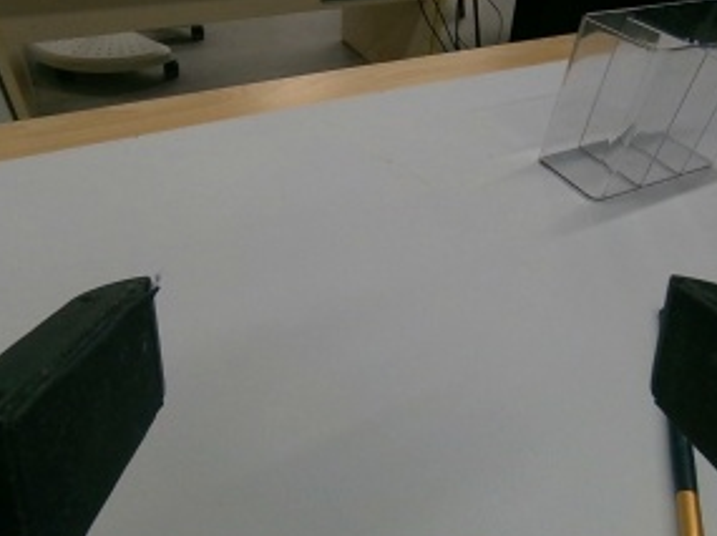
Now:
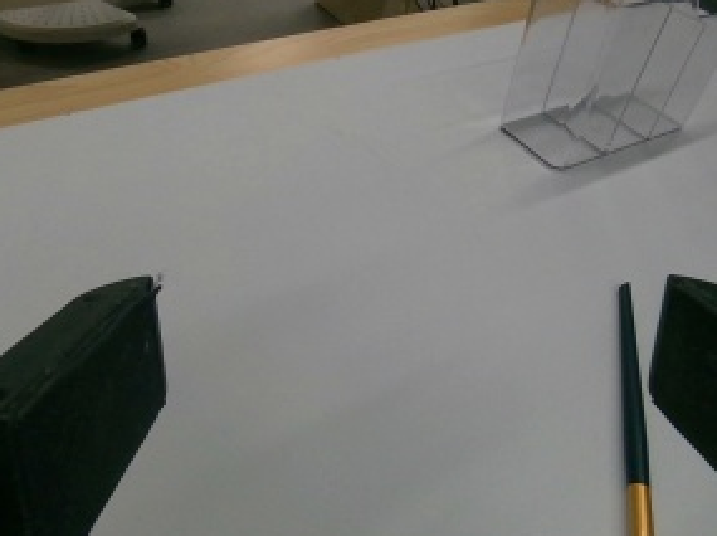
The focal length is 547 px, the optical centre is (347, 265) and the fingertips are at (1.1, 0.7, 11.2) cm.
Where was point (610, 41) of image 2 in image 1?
[647, 82]
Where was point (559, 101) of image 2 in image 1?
[596, 137]
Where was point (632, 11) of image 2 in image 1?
[670, 55]
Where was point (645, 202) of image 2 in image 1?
[679, 233]
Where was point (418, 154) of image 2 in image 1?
[462, 183]
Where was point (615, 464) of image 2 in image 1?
[662, 473]
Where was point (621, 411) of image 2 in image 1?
[666, 426]
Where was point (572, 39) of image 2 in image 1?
[609, 79]
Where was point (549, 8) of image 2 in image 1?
[589, 51]
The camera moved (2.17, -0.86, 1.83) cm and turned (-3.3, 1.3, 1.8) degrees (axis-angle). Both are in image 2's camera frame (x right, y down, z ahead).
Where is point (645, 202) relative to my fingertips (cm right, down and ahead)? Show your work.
Match in image 1: (679, 233)
Lens distortion: small, but the shift is too small to rely on once the turn is undone
Estimated depth ≈ 31.7 cm
Right of the camera = (x − centre x) × depth ÷ focal length = (645 − 347) × 31.7 ÷ 547 = 17.3 cm
Down from the camera = (y − centre y) × depth ÷ focal length = (202 − 265) × 31.7 ÷ 547 = -3.7 cm
From the fingertips = (right, down, depth) − fingertips = (17.3, -3.7, 31.7) − (1.1, 0.7, 11.2) = (16.2, -4.4, 20.5) cm
Is that point where the fingertips would close? no
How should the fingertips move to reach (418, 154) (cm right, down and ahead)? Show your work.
Match in image 1: (462, 183)
Lens distortion: small
With the camera's turn undone = (462, 183) rotated by (3.3, -1.3, -1.8) degrees = (447, 147)
Disparity in x = 447 − 418 = 29 px
Pixels from centre = 447 − 347 = 100 px
Depth = (focal length × move right − pixels from centre × move ahead) ÷ disparity = (547 × 2.17 − 100 × 1.83) ÷ 29 = (1186.99 − 183) ÷ 29 = 1003.99 ÷ 29 = 34.6 cm
Right of the camera = (x − centre x) × depth ÷ focal length = (418 − 347) × 34.6 ÷ 547 = 4.5 cm
Down from the camera = (y − centre y) × depth ÷ focal length = (154 − 265) × 34.6 ÷ 547 = -7.0 cm
From the fingertips = (right, down, depth) − fingertips = (4.5, -7.0, 34.6) − (1.1, 0.7, 11.2) = (3.4, -7.7, 23.4) cm
Is that point where the fingertips would close? no
